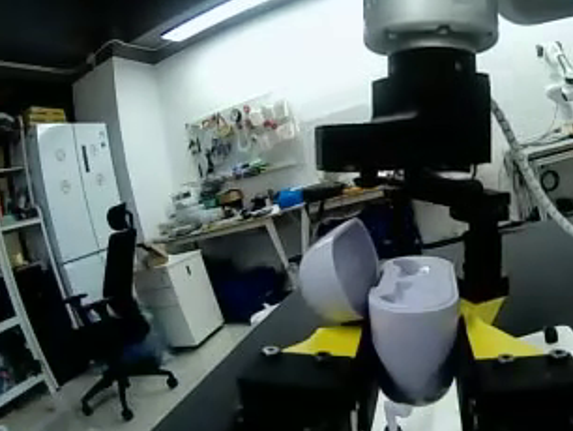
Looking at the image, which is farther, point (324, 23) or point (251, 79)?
point (251, 79)

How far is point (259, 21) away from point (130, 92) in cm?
145.3

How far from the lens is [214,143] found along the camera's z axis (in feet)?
12.080

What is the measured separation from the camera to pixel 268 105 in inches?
132.89

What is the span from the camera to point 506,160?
2.475 metres

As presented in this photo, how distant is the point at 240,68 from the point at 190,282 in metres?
1.936

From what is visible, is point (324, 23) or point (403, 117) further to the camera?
point (324, 23)

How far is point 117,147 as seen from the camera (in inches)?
137.11

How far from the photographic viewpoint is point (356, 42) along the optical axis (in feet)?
9.813

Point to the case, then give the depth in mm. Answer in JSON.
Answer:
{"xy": [412, 332], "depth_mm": 93}

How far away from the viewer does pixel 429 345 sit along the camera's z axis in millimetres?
94

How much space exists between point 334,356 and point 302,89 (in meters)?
3.344

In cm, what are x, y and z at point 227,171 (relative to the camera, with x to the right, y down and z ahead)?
(-55.6, -38.7, 363.6)

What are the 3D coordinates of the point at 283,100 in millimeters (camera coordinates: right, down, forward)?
(-51, -978, 3335)

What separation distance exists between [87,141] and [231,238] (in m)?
1.580

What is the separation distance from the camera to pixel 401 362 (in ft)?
0.319

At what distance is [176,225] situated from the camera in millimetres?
3521

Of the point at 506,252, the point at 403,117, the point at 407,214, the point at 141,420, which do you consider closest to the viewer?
the point at 403,117
